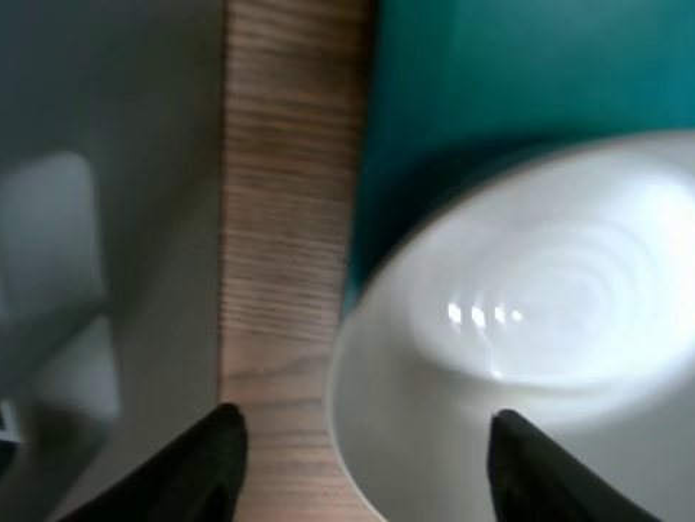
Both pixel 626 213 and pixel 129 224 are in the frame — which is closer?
pixel 129 224

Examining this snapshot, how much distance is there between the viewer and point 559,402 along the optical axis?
0.144 m

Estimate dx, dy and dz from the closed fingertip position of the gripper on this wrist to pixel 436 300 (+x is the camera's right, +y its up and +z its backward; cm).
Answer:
(2.2, 2.2, -4.0)

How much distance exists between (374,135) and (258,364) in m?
0.089

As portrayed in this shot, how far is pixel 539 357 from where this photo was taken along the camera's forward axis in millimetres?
140

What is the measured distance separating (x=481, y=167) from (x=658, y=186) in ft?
0.144

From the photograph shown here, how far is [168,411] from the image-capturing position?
13.2cm

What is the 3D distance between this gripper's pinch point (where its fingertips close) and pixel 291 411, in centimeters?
8.4

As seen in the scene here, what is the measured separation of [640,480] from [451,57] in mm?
128

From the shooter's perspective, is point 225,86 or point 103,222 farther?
point 225,86

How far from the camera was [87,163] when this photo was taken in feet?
0.254

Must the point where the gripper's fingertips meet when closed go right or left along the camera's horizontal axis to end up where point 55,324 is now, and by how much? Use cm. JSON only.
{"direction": "left", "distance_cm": 5.2}

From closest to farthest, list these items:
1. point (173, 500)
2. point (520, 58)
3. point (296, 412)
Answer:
1. point (173, 500)
2. point (520, 58)
3. point (296, 412)

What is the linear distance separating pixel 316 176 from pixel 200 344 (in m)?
0.062

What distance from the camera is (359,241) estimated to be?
0.451ft

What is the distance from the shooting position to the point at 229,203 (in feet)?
0.453

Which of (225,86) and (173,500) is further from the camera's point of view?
(225,86)

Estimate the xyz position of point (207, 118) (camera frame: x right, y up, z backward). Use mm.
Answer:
(-34, 35, -118)

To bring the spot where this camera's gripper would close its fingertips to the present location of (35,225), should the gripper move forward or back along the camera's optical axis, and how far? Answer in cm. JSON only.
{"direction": "back", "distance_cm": 2.5}

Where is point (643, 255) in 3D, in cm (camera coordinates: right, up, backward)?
(7.9, 0.1, -12.1)

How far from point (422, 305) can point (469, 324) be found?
0.053 ft

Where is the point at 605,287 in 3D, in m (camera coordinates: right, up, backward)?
(0.072, -0.007, -0.127)

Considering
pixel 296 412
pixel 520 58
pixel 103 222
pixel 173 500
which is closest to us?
pixel 173 500

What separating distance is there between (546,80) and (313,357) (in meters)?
0.109

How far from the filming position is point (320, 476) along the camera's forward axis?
0.188 meters

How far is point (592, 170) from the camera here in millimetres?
114

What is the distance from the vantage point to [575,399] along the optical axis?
142 millimetres
